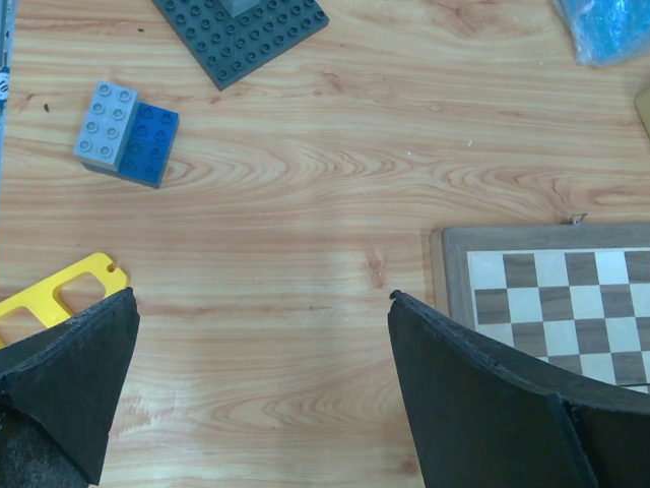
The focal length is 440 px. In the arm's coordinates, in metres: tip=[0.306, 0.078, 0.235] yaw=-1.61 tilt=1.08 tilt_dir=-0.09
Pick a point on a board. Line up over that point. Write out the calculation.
Board: pixel (571, 290)
Going straight down, the gripper lands at: (237, 319)
Gap right in the image ~ 0.295 m
Gap up in the image ~ 0.029 m
Image right, in the arm's axes = (cos(yaw), sin(yaw)) = (cos(-1.61), sin(-1.61)) = (-0.039, -0.999)
Image up, in the arm's axes = (-sin(yaw), cos(yaw)) = (0.999, -0.039)
Move = gap right * image right + gap up * image up = 0.295 * (-0.039, -0.999) + 0.029 * (0.999, -0.039) = (0.017, -0.296) m
Target = tip + move = (0.306, 0.078) + (0.017, -0.296) = (0.323, -0.218) m
Distance to move = sqrt(0.017**2 + (-0.296)**2) = 0.296 m
Already lined up (within 0.02 m)? 0.296 >= 0.02, so no
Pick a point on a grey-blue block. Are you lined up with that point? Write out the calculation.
Grey-blue block: pixel (105, 132)
Going straight down, the gripper lands at: (237, 319)
Gap right in the image ~ -0.107 m
Gap up in the image ~ 0.139 m
Image right, in the arm's axes = (cos(yaw), sin(yaw)) = (cos(-1.61), sin(-1.61)) = (-0.039, -0.999)
Image up, in the arm's axes = (-sin(yaw), cos(yaw)) = (0.999, -0.039)
Move = gap right * image right + gap up * image up = -0.107 * (-0.039, -0.999) + 0.139 * (0.999, -0.039) = (0.143, 0.101) m
Target = tip + move = (0.306, 0.078) + (0.143, 0.101) = (0.449, 0.179) m
Distance to move = sqrt(0.143**2 + 0.101**2) = 0.175 m
Lined up (within 0.02 m)? 0.175 >= 0.02, so no
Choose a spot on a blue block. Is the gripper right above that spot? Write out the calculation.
Blue block: pixel (155, 124)
Going straight down, the gripper lands at: (237, 319)
Gap right in the image ~ -0.072 m
Gap up in the image ~ 0.158 m
Image right, in the arm's axes = (cos(yaw), sin(yaw)) = (cos(-1.61), sin(-1.61)) = (-0.039, -0.999)
Image up, in the arm's axes = (-sin(yaw), cos(yaw)) = (0.999, -0.039)
Move = gap right * image right + gap up * image up = -0.072 * (-0.039, -0.999) + 0.158 * (0.999, -0.039) = (0.161, 0.066) m
Target = tip + move = (0.306, 0.078) + (0.161, 0.066) = (0.467, 0.144) m
Distance to move = sqrt(0.161**2 + 0.066**2) = 0.174 m
Lined up (within 0.02 m)? 0.174 >= 0.02, so no
